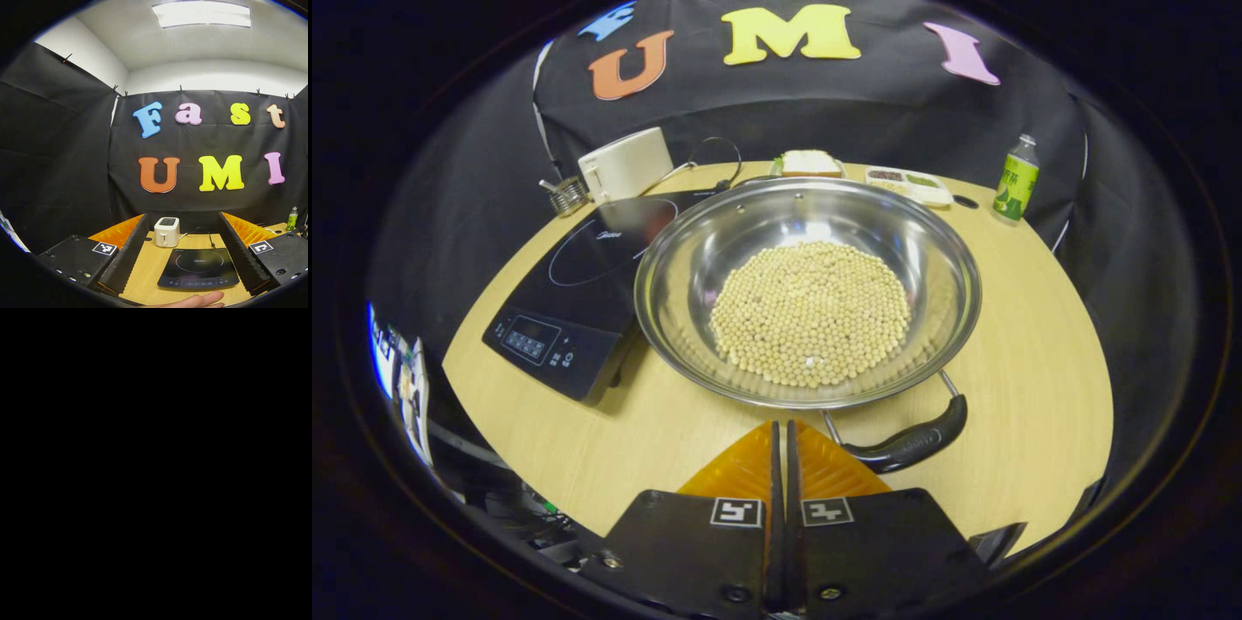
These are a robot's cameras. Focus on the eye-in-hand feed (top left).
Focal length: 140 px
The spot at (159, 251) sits 20.8 in from the camera.
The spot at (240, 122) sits 36.7 in from the camera.
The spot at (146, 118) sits 46.1 in from the camera.
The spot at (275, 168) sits 28.3 in from the camera.
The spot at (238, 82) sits 54.4 in from the camera.
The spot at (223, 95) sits 41.1 in from the camera.
